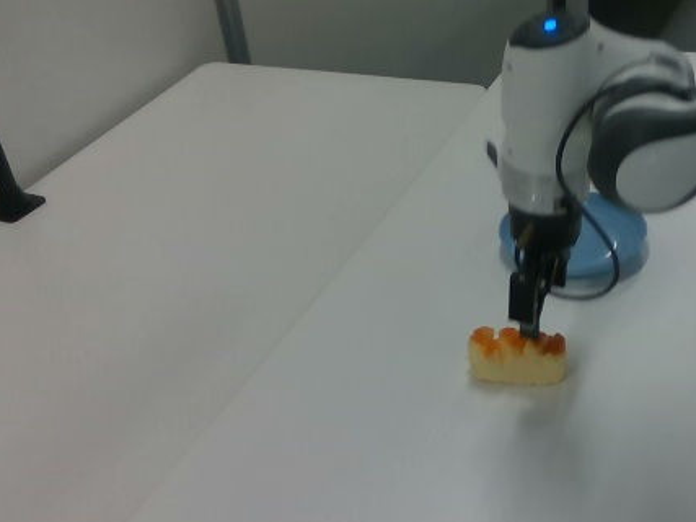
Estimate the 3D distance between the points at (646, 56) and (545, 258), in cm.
23.2
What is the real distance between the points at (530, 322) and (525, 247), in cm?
7.7
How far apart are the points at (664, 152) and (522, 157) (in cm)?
16.0
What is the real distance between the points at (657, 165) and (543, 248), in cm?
20.9
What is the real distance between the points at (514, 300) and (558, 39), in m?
0.274
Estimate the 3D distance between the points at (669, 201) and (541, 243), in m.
0.185
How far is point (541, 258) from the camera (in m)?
0.997
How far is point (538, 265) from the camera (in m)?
0.999
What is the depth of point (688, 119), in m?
0.789
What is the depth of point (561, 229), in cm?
97.1
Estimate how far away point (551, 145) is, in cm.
89.6
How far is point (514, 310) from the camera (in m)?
1.013
